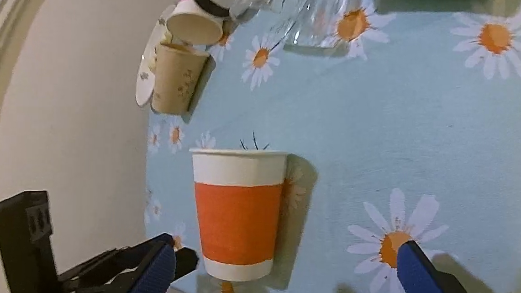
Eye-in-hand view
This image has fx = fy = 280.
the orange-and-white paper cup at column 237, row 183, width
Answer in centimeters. About 5.9 cm, judging by the image.
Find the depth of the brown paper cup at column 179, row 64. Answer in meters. About 0.307 m.
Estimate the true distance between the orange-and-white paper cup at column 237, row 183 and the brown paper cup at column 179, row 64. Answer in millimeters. Best guess: 211 mm.
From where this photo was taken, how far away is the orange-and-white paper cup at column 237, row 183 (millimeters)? Somewhere near 179 mm.
